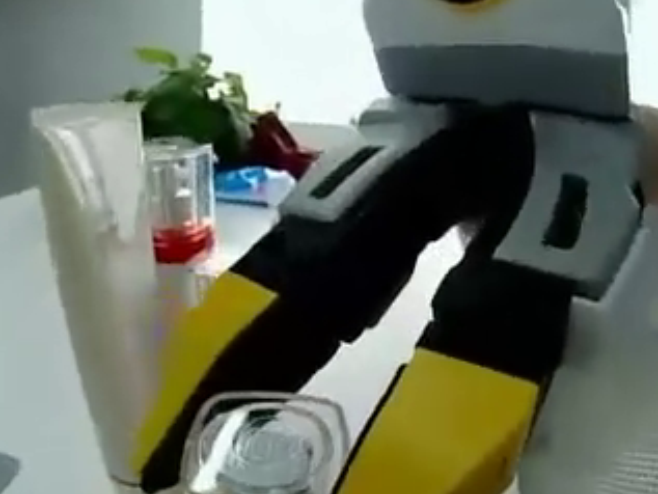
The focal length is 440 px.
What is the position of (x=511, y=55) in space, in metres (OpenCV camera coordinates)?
(0.048, -0.051, 0.099)

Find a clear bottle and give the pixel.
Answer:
(179, 202)

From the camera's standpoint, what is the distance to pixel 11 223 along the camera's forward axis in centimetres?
70.7

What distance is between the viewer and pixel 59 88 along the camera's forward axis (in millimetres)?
2400

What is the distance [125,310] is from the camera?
13.8 centimetres

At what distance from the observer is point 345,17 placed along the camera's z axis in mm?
2221

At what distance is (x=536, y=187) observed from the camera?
8.7 centimetres

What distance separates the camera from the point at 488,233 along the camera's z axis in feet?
0.27

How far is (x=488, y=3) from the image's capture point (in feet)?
0.31

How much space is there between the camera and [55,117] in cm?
10.7

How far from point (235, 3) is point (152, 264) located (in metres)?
2.56

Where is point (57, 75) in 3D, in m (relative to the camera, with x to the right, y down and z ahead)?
(-1.703, -1.247, 2.372)

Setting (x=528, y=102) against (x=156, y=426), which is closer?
(x=156, y=426)

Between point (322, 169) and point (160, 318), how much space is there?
94 millimetres

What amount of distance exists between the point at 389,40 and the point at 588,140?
0.208 feet

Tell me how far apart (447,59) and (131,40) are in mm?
2804

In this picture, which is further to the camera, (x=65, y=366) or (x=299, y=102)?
(x=299, y=102)

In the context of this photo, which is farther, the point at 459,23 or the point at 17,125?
the point at 17,125
